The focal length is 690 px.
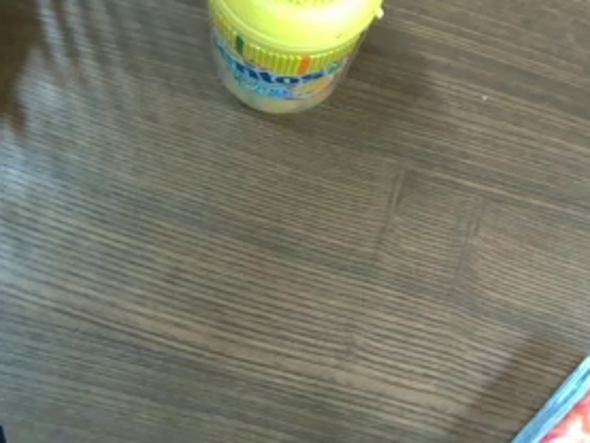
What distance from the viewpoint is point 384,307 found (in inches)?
11.24

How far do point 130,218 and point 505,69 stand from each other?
176 millimetres

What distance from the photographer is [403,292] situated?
287 millimetres

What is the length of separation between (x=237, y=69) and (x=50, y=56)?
0.292 ft

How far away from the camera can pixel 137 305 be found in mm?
277

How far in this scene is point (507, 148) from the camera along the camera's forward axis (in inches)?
11.79

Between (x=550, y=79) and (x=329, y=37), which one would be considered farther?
(x=550, y=79)

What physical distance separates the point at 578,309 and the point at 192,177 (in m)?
0.174

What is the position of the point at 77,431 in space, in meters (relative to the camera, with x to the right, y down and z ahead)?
(-0.081, 0.079, 0.269)

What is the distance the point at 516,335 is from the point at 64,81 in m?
0.215

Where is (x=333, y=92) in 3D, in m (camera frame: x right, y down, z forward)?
(0.017, -0.056, 0.296)

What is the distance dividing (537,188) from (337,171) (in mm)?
90

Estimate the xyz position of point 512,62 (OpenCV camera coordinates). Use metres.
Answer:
(0.099, -0.072, 0.305)

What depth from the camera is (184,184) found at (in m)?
0.285

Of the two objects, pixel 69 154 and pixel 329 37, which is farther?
pixel 69 154

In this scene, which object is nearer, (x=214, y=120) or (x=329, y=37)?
(x=329, y=37)

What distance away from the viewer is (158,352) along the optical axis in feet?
0.905

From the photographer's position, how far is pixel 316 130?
0.293 metres

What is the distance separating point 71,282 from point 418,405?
0.146m

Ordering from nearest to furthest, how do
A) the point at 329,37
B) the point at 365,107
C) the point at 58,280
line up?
the point at 329,37 < the point at 58,280 < the point at 365,107

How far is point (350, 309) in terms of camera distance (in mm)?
284

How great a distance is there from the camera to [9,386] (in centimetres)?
26.9

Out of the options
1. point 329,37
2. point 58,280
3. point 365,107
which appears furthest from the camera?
point 365,107
